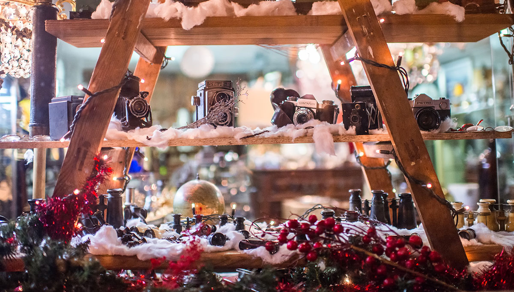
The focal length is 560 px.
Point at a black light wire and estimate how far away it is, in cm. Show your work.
Pixel: (425, 187)
Opposite edges: (391, 152), (455, 215)
Apparent span = √((455 − 391)² + (215 − 152)²) = 90 px
Physical span ≈ 27.2 cm
Depth = focal length × physical span ÷ apparent span = 560 × 27.2 ÷ 90 = 169.2 cm
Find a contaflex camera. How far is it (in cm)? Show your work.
Pixel: (300, 108)
Opposite edges: (271, 104), (339, 113)
Apparent span = √((339 − 271)² + (113 − 104)²) = 69 px
Physical span ≈ 23.4 cm
Depth = focal length × physical span ÷ apparent span = 560 × 23.4 ÷ 69 = 189.9 cm
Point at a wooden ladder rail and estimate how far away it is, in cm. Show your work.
Pixel: (344, 95)
Opposite edges: (328, 44), (389, 197)
Apparent span = √((389 − 328)² + (197 − 44)²) = 165 px
Physical span ≈ 63.6 cm
Depth = focal length × physical span ÷ apparent span = 560 × 63.6 ÷ 165 = 215.9 cm
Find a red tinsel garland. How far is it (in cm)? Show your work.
Pixel: (72, 205)
Opposite edges: (46, 233), (108, 166)
Apparent span = √((108 − 46)² + (233 − 166)²) = 91 px
Physical span ≈ 26.5 cm
Depth = focal length × physical span ÷ apparent span = 560 × 26.5 ÷ 91 = 163.1 cm
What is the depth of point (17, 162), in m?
2.617
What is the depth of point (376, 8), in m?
1.788
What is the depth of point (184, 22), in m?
1.737
